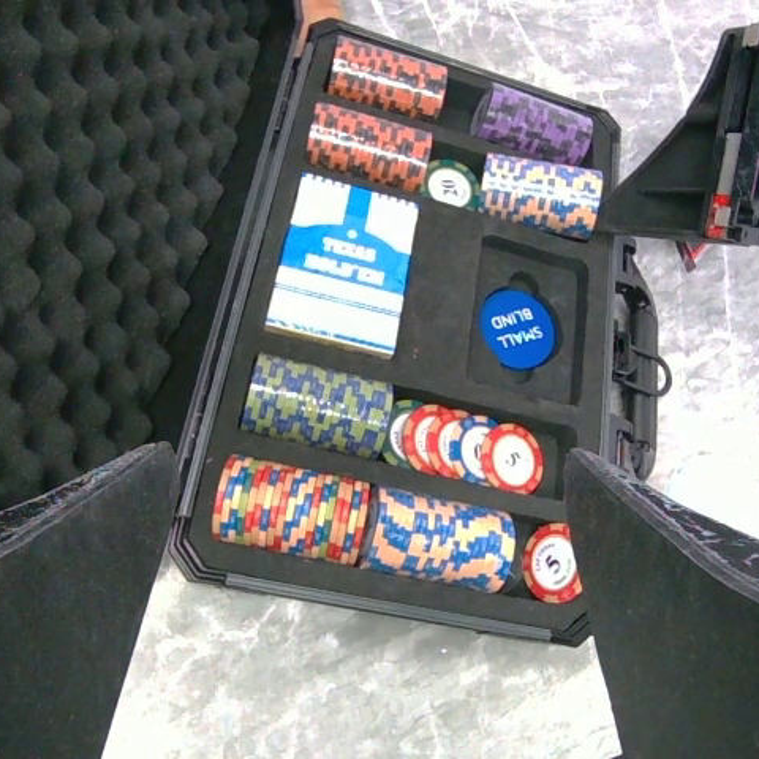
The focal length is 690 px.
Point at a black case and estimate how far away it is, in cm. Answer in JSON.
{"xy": [18, 165], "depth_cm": 24.9}
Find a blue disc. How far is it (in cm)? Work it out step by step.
Location: (516, 317)
Opposite edges: (495, 291), (541, 365)
Size in pixels = sqrt((541 - 495)**2 + (365 - 291)**2) = 87 px
Physical size ~ 5.0 cm
Distance from the camera = focal length * physical size / size in pixels = 690 * 5.0 / 87 = 39.7 cm
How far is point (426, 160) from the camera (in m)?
0.38
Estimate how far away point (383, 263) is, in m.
0.36
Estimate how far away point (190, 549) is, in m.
0.30
